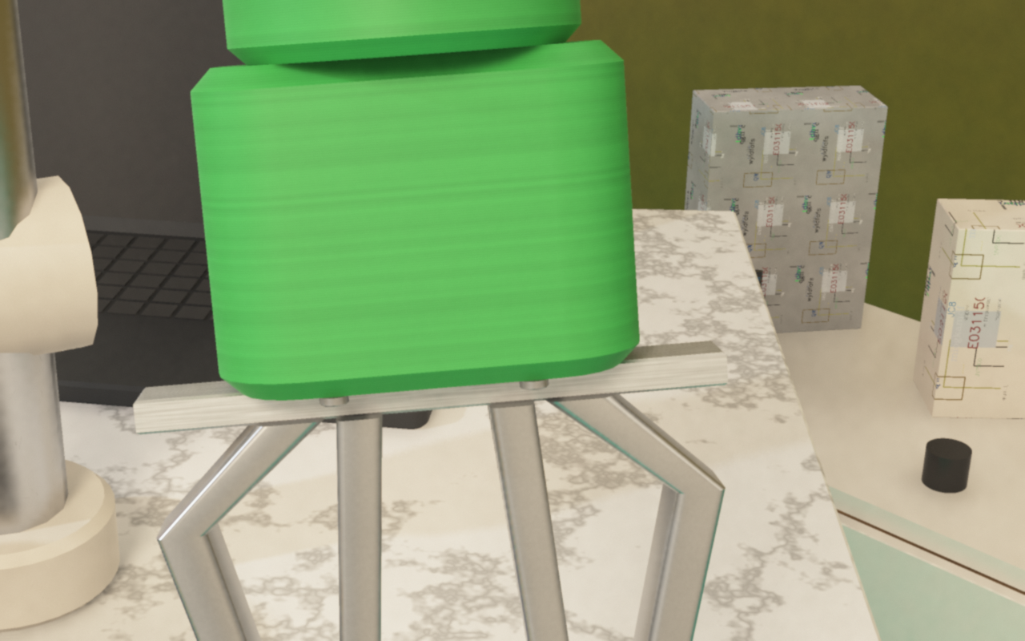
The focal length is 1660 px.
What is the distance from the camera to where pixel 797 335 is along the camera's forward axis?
4.909 ft

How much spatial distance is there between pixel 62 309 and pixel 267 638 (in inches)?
5.94

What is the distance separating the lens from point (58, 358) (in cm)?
85.0

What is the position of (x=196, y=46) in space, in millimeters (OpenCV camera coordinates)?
(-189, -163, 994)

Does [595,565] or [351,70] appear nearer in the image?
[351,70]

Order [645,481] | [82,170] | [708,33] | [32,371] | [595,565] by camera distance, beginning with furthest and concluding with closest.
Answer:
[708,33], [82,170], [645,481], [595,565], [32,371]

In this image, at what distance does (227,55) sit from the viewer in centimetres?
99.3

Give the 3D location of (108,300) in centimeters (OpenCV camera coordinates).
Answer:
(-22.2, -1.1, 91.7)

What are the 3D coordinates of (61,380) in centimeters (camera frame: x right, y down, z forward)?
(-22.4, 3.0, 82.8)

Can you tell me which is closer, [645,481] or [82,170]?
[645,481]

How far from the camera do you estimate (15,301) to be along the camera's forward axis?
0.609 meters

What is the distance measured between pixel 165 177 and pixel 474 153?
76.4 cm

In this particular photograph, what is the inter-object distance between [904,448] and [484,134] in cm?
108.8

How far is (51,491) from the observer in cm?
66.1

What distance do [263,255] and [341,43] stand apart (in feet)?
0.124

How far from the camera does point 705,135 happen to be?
4.689 feet

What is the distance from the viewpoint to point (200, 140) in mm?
276

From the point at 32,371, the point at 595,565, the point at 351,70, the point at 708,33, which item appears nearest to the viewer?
the point at 351,70

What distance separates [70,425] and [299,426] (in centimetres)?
55.2

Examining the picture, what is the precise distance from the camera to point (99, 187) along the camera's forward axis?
1.011 meters

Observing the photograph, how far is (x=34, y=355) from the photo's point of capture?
63.4cm

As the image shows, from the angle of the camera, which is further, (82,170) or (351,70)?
(82,170)

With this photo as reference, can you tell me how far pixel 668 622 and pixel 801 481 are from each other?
0.490 metres
